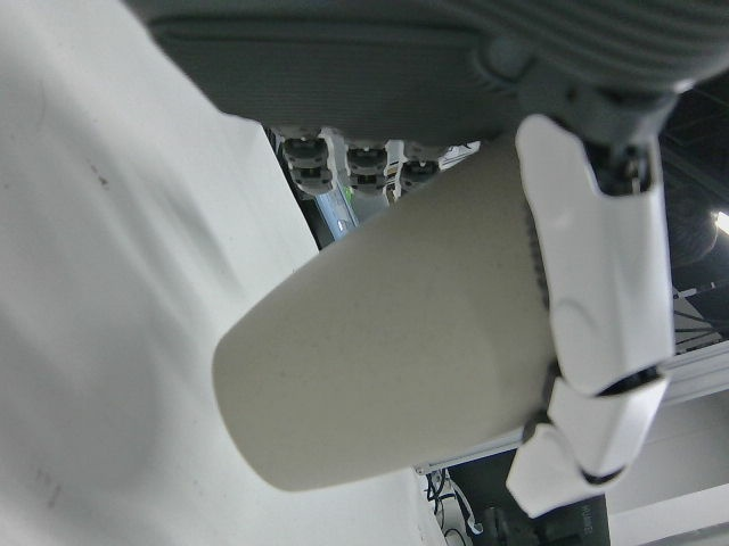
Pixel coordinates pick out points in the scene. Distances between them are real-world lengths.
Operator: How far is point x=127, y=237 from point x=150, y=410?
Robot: 2.7 inches.
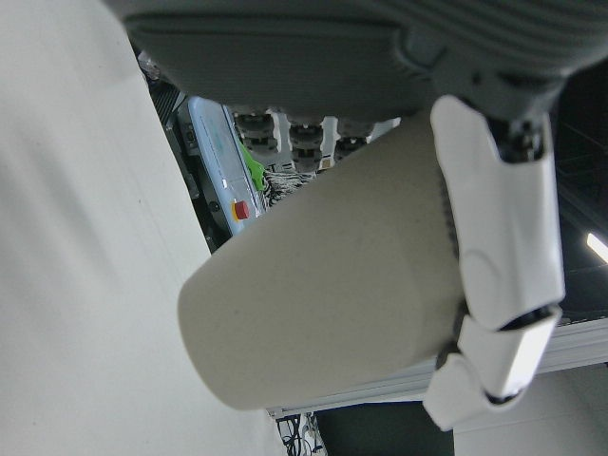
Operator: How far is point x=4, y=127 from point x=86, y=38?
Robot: 6.0 inches.
